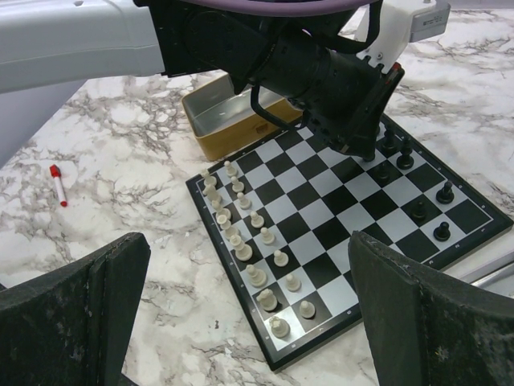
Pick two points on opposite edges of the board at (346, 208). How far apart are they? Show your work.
Real span ≈ 28.1 cm
Endpoints: (229, 278), (434, 157)
Apparent span = √((434 - 229)² + (278 - 157)²) = 238 px
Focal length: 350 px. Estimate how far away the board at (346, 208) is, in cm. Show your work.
Distance = focal length × real span / apparent span = 350 × 28.1 / 238 = 41.3 cm
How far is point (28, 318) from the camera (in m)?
0.073
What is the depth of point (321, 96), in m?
0.305
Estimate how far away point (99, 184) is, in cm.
57.7
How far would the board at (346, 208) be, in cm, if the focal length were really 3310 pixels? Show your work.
Distance = focal length × real span / apparent span = 3310 × 28.1 / 238 = 390.8 cm
